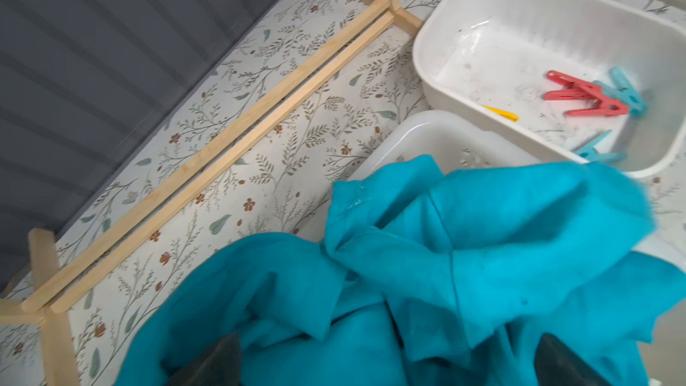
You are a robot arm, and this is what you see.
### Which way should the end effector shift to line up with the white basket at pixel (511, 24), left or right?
right

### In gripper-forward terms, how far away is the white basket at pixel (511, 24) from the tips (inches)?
13.7 inches

